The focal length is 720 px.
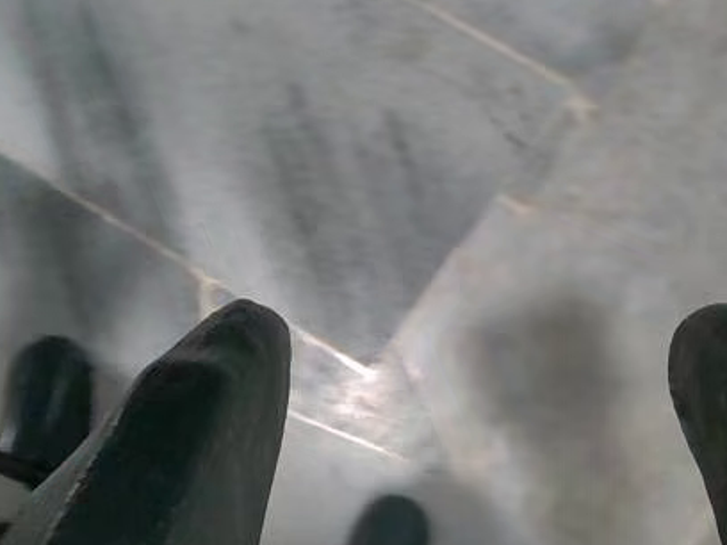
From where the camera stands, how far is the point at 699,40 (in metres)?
0.652

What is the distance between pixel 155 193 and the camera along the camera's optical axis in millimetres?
672

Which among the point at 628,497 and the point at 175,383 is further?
the point at 628,497

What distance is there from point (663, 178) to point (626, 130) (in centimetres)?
5.6

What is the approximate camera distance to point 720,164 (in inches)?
24.95

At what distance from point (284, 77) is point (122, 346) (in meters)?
0.284

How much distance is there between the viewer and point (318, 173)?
2.173ft

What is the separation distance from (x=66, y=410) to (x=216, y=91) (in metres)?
0.310

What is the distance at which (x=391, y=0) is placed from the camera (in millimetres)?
680

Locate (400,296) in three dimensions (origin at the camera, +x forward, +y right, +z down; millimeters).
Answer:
(642, 33, 20)

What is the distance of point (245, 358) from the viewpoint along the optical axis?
0.081 metres

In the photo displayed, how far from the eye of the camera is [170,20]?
2.275 feet

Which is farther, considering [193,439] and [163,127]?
[163,127]

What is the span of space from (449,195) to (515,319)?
0.418ft

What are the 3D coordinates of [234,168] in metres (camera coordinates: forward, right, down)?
(0.669, -0.116, -0.095)

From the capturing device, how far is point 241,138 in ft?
2.206

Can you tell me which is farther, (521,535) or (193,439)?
(521,535)

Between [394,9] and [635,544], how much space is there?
53.0 centimetres

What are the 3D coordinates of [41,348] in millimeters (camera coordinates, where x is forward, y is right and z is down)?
(649, -278, 66)

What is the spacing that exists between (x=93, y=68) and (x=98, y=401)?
30.6 centimetres

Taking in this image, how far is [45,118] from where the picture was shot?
0.690 meters
